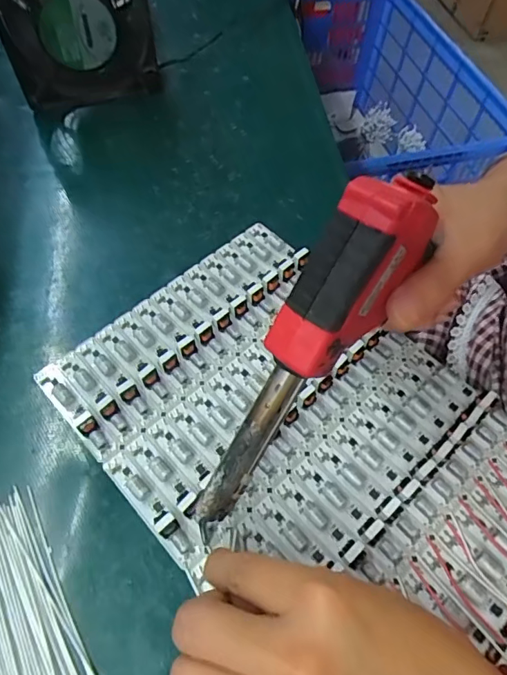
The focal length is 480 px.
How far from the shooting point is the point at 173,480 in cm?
26.6

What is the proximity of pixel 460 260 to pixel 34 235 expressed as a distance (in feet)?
0.96

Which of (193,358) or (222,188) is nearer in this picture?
(193,358)

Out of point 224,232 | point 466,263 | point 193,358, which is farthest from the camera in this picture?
point 224,232

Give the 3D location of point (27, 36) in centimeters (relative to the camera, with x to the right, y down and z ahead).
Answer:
(-17.8, -23.7, 37.8)

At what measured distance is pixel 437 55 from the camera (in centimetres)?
113.7

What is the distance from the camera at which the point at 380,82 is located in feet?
4.42

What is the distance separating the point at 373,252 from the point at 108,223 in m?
0.24

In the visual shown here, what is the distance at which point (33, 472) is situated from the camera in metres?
0.27

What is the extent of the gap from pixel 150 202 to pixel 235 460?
0.792 ft

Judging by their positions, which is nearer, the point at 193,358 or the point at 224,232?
the point at 193,358

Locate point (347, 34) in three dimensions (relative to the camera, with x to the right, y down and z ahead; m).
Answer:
(0.262, -0.849, 1.345)

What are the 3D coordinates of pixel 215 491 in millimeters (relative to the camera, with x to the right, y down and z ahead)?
(-17, 71, 222)

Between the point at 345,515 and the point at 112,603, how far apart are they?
0.12 metres

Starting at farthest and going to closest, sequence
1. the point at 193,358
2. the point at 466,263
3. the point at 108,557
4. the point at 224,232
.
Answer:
the point at 224,232 > the point at 193,358 > the point at 108,557 > the point at 466,263

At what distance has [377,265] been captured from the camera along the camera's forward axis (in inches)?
7.36

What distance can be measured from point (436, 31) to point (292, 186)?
1.07 meters

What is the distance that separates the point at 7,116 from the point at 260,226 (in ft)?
0.81

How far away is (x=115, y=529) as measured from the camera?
25.4 cm

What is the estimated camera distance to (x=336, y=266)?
18.8 centimetres

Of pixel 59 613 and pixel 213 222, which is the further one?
pixel 213 222

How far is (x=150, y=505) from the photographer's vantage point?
10.17 inches

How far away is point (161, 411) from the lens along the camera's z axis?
28.7 centimetres
